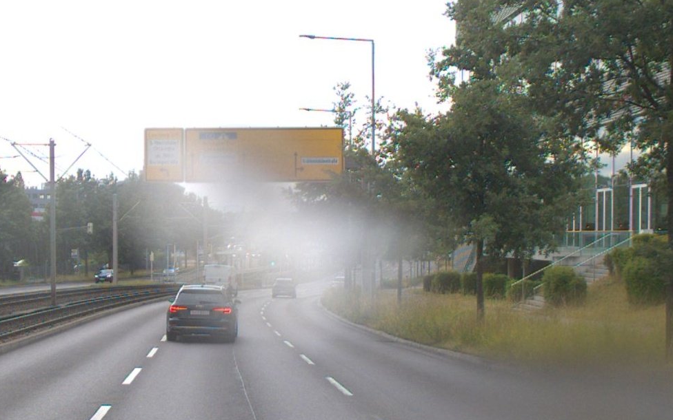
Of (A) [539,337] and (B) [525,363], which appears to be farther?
(A) [539,337]

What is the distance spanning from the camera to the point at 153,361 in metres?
21.1

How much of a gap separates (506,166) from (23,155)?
3134 centimetres

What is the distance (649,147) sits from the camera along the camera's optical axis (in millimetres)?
14953

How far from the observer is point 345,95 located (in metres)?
77.0

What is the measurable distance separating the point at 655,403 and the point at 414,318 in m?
18.4

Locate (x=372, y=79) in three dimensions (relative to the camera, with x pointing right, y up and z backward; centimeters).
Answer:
(148, 527, -4817)

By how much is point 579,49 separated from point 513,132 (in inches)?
503

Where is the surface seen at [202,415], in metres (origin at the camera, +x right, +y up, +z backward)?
(-1.54, -2.26, -12.65)

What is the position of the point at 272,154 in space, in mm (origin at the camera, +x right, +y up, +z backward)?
(-3212, 2650, -56124)

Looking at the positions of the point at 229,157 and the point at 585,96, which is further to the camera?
the point at 229,157

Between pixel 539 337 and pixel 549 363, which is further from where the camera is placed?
pixel 539 337

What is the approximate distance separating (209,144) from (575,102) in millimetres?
38802

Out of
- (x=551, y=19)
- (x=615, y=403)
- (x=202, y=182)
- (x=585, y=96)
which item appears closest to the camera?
(x=615, y=403)

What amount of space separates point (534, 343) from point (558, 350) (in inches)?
114

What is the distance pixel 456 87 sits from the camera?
27.4 metres

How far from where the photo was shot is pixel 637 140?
1544 centimetres

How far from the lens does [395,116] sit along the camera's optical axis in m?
28.2

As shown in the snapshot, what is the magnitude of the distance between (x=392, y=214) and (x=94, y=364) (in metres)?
21.6

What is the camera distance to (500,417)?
1320 cm

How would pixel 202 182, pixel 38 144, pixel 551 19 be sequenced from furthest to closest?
1. pixel 202 182
2. pixel 38 144
3. pixel 551 19

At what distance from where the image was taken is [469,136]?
89.9 feet

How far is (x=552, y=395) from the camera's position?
16.2 metres
